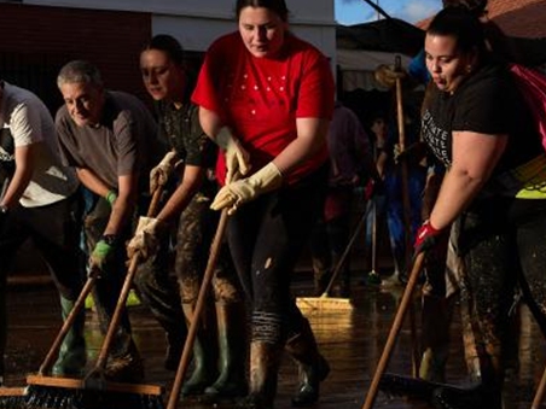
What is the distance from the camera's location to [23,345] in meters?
12.6

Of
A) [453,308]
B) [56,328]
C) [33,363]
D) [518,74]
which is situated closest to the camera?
[518,74]

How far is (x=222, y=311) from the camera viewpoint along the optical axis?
889 centimetres

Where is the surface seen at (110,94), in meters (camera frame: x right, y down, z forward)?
(-0.81, -0.55, 9.48)

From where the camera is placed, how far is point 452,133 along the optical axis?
24.5ft

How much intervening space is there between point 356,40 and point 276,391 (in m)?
20.2

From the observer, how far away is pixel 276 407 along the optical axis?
8.54 metres

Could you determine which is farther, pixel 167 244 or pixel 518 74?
pixel 167 244

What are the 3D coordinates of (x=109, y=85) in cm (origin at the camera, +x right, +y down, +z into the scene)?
(-211, -154, 2442)

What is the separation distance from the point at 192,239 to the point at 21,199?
44.6 inches

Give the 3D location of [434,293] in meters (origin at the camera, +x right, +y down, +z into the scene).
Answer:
(0.76, 0.42, 8.88)

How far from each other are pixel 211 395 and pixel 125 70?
1604cm

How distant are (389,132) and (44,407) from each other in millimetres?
13531

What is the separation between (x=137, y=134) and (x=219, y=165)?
82cm

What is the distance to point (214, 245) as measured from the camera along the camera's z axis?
757 cm

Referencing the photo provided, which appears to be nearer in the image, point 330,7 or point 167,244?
point 167,244

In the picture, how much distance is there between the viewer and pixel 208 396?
8826mm

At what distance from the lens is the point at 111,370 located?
30.0 feet

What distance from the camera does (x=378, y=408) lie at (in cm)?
835

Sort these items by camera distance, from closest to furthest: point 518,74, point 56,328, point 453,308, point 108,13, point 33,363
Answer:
point 518,74 < point 453,308 < point 33,363 < point 56,328 < point 108,13

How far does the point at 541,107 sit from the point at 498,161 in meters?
0.32

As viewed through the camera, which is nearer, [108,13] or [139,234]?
[139,234]

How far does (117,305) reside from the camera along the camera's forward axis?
27.0 feet
